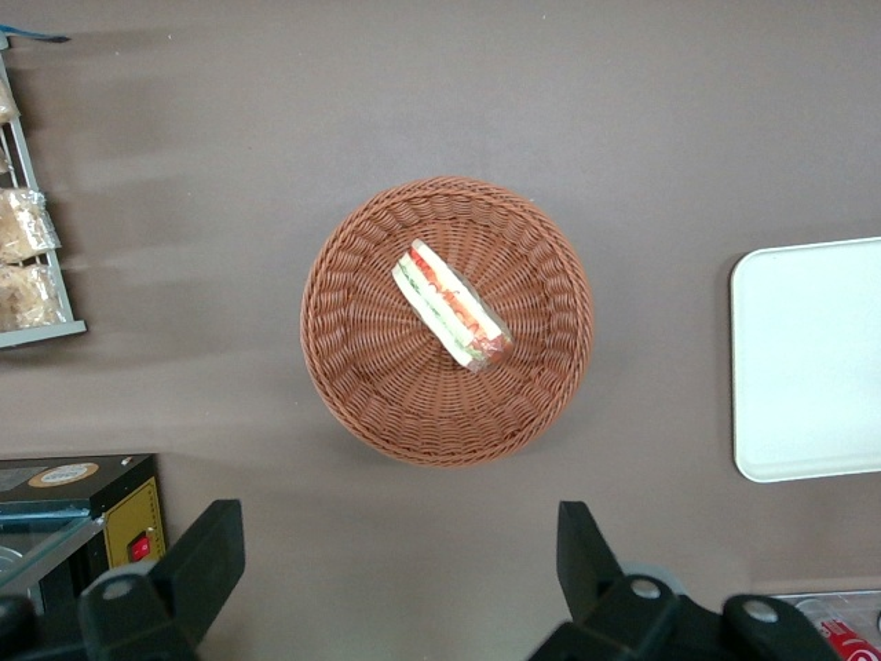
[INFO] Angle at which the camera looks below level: 82 degrees
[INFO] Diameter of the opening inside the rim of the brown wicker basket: 275 mm
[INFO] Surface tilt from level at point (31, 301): 29 degrees
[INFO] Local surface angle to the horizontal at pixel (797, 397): 0 degrees
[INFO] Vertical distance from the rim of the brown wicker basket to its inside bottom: 47 mm
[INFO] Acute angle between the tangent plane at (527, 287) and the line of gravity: 88 degrees
